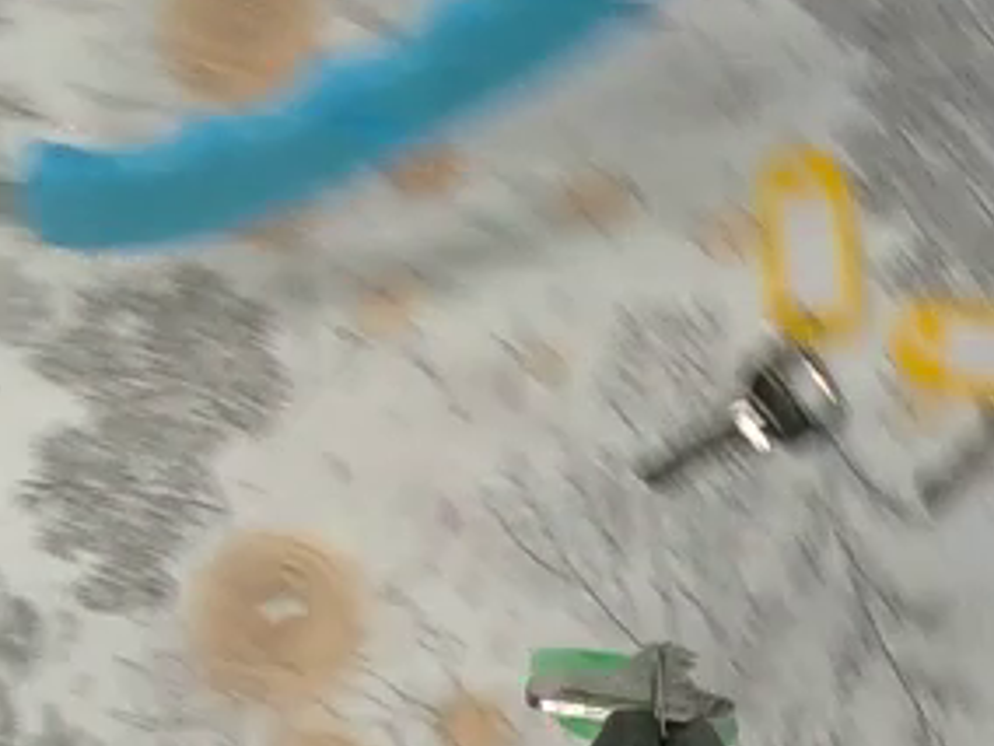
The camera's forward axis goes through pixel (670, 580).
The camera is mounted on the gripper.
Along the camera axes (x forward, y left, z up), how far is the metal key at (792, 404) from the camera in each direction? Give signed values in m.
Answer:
(0.332, -0.030, 0.042)
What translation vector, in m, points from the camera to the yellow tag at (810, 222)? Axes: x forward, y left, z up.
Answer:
(0.335, -0.034, 0.087)
